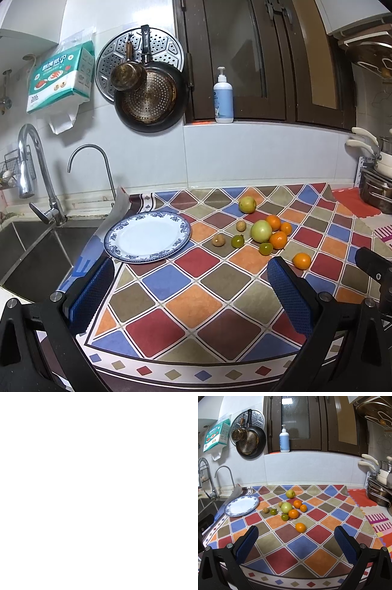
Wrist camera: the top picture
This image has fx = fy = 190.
Tell me how far into the scene the blue-rimmed plate at (x=148, y=259) sits, measured from the camera. Use a full sentence. The photo places the blue-rimmed plate at (x=148, y=259) at a depth of 13.5 in.
Which of the surface at (x=143, y=116) or the surface at (x=225, y=195) is the shorter distance from the camera? Use a full sentence. The nearer to the camera, of the surface at (x=143, y=116) and the surface at (x=225, y=195), is the surface at (x=143, y=116).
How far does the camera sit from the surface at (x=39, y=149)? Use a full sentence. The photo places the surface at (x=39, y=149) at a depth of 17.4 in.
Estimate depth: the surface at (x=83, y=341). Use a full sentence. In camera coordinates, the surface at (x=83, y=341) has a depth of 6.9 in.
